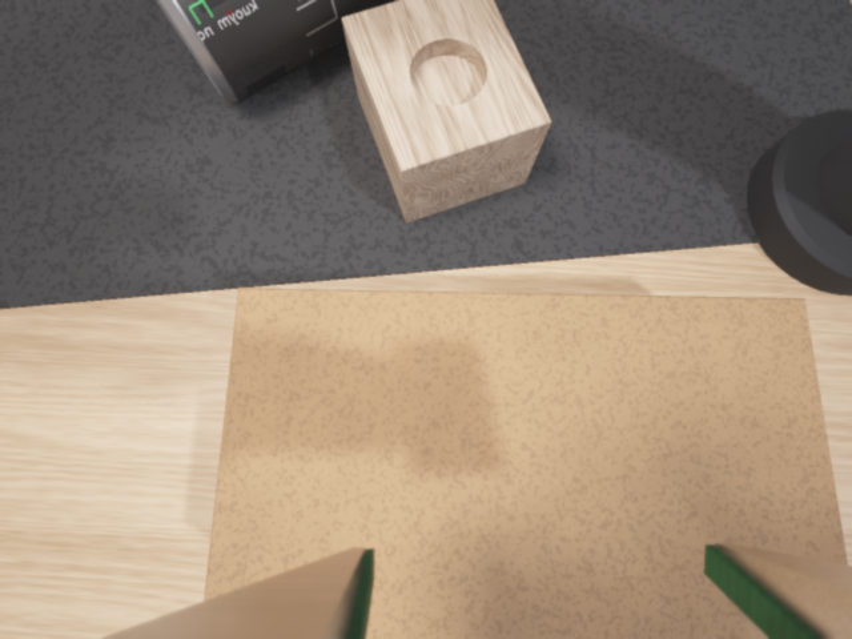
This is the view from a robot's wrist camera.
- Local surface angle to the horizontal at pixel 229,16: 53 deg
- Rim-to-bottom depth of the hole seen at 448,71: 0.9 centimetres
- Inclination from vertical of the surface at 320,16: 8 deg
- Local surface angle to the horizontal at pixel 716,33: 0 deg
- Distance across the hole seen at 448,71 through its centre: 3.2 centimetres
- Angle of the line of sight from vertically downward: 12 deg
